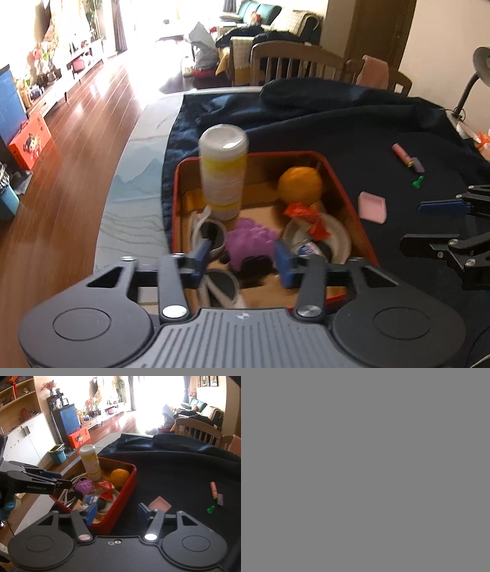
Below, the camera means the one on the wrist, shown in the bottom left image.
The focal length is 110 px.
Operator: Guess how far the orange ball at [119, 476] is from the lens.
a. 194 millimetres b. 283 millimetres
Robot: b. 283 millimetres
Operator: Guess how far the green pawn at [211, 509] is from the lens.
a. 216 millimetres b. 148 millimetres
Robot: a. 216 millimetres
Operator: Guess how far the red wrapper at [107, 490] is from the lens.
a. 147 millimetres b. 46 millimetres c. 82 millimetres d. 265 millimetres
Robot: d. 265 millimetres
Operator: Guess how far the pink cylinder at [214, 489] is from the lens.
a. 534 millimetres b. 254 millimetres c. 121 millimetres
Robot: b. 254 millimetres
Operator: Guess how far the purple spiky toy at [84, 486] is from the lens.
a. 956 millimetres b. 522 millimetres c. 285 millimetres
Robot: c. 285 millimetres
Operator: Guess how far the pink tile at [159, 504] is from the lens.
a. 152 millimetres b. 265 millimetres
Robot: b. 265 millimetres
